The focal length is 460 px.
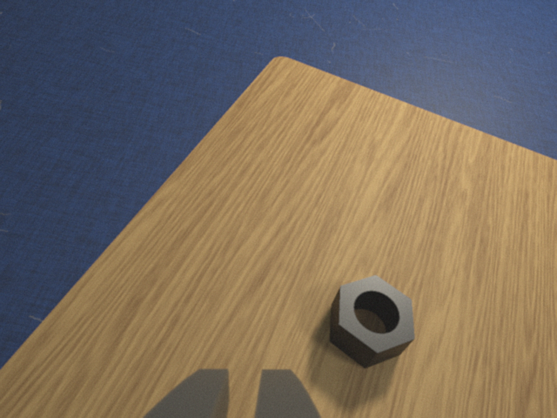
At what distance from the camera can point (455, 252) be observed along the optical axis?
296mm

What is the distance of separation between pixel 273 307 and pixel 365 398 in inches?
2.54

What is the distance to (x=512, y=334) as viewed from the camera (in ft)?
0.862

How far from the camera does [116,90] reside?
34.6cm

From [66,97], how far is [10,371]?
0.200 meters

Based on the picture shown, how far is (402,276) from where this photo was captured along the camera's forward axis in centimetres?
27.7

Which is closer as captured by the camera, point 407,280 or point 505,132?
point 407,280

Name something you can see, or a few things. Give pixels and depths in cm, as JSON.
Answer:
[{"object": "nut", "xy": [384, 308], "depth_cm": 24.9}]

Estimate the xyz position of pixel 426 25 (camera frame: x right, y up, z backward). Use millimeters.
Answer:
(161, 199, -499)

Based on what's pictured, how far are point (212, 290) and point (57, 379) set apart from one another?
0.083 meters

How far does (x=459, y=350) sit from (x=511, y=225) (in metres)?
0.114

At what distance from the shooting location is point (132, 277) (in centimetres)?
24.7

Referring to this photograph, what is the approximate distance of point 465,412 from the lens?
0.751ft

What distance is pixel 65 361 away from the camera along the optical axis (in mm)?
214

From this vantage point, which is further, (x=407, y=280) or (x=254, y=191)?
(x=254, y=191)

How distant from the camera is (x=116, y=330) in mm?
227

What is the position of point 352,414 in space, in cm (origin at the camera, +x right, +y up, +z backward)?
(3.5, -9.8, -21.9)

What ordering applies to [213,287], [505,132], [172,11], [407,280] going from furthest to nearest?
[172,11]
[505,132]
[407,280]
[213,287]
